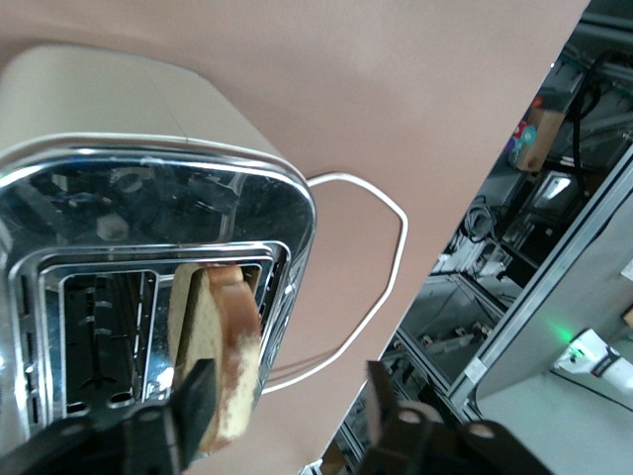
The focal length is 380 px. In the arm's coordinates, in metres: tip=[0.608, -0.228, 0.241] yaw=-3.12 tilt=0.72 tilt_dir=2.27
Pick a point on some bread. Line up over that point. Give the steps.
Bread: at (223, 361)
Where the gripper would land: (263, 326)
Error right in the image ≈ -0.023 m
Error up in the image ≈ -0.007 m
Image right, in the arm's axes = (cos(yaw), sin(yaw)) = (cos(-3.12), sin(-3.12)) = (-1.000, -0.022)
Image up, in the arm's axes = (-sin(yaw), cos(yaw)) = (0.022, -1.000)
Move = error right * image right + error up * image up = -0.023 * (-1.000, -0.022) + (-0.007) * (0.022, -1.000) = (0.023, 0.008) m
New position = tip + move = (0.608, -0.228) + (0.023, 0.008) = (0.631, -0.220) m
Length of the move = sqrt(0.023^2 + 0.008^2) = 0.024 m
Lined up to begin with (within 0.02 m)? 0.024 >= 0.02, so no
